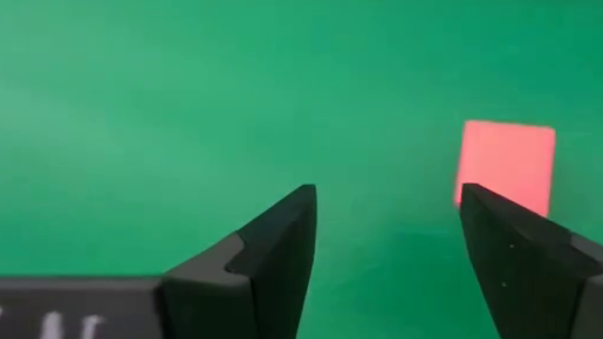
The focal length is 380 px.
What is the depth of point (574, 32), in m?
0.164
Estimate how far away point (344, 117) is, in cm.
18.8
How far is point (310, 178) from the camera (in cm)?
18.6
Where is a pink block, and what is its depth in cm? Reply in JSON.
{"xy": [507, 163], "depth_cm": 13.1}
